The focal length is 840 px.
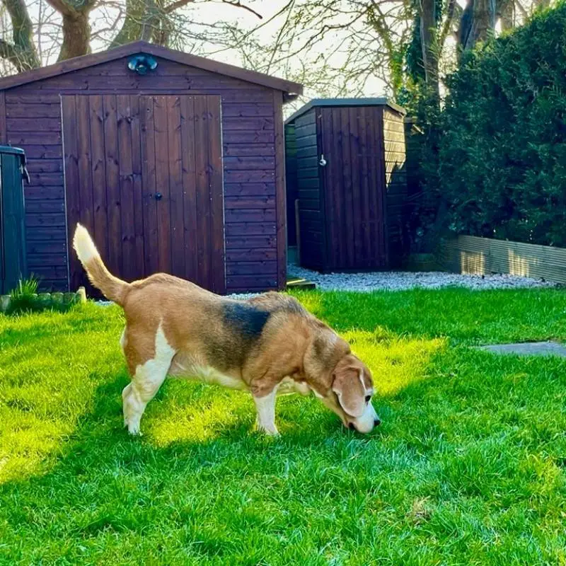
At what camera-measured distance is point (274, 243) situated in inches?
421

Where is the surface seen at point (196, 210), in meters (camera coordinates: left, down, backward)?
(1.09, -0.91, -10.52)

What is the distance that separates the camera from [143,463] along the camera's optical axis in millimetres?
3861

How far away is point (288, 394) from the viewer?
16.0 feet

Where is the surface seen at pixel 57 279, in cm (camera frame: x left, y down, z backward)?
(280, -4, -1045)

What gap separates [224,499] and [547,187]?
7766 millimetres

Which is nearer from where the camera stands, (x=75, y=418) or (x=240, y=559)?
(x=240, y=559)

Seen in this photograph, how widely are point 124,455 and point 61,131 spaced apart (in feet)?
23.6

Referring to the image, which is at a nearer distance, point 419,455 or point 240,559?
point 240,559

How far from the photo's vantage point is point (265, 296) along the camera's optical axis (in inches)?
177

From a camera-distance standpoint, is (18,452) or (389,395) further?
(389,395)

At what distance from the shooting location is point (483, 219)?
11688 millimetres

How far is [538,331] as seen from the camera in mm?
6762

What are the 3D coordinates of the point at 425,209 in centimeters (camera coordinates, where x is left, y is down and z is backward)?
(-226, -117, -1334)

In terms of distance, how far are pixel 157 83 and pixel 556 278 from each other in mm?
5441

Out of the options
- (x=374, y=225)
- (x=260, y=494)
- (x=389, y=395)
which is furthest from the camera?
(x=374, y=225)

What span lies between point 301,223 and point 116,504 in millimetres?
11142

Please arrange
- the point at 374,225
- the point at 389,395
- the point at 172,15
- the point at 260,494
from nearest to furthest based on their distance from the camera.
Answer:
1. the point at 260,494
2. the point at 389,395
3. the point at 374,225
4. the point at 172,15

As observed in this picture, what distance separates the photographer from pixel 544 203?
10.5 m

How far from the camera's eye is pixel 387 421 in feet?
14.5

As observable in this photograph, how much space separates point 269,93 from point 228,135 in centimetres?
75

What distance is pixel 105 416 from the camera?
4.70 m

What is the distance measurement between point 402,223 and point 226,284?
3945 millimetres
